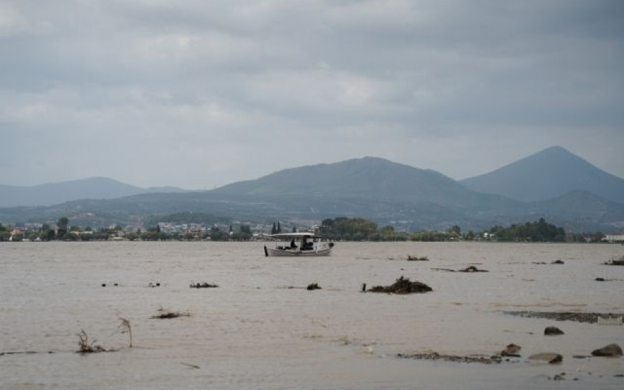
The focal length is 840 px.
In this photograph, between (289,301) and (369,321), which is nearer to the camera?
(369,321)

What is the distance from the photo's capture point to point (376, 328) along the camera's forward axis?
37.2 metres

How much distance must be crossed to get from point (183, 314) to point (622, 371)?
2354cm

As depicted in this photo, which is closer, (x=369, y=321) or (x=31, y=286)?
(x=369, y=321)

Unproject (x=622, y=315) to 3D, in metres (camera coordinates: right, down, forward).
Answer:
(15.50, 6.01, 41.84)

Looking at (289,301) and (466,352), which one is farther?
(289,301)

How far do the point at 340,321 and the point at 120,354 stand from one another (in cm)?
1361

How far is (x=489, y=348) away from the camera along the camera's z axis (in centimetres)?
3025

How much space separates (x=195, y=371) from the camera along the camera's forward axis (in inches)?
1027

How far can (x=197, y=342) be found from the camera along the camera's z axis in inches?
1287

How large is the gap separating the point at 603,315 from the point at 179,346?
21701mm

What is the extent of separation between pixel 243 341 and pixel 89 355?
627cm

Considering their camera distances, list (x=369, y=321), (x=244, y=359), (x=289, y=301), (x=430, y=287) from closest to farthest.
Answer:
(x=244, y=359)
(x=369, y=321)
(x=289, y=301)
(x=430, y=287)

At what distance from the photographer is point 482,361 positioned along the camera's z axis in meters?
27.0

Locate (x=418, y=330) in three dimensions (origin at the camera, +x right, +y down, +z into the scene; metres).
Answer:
(4.62, 5.87, 36.44)

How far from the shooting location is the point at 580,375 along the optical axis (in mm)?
24391

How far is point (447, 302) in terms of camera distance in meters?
51.3

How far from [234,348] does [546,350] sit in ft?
37.0

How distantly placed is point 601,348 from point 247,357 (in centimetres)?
1193

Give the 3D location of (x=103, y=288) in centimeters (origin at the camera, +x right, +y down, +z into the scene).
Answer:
(-1604, 721, 6462)

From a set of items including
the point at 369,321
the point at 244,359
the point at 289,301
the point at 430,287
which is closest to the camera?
the point at 244,359

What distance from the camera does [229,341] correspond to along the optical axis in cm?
3322

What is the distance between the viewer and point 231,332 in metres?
36.1
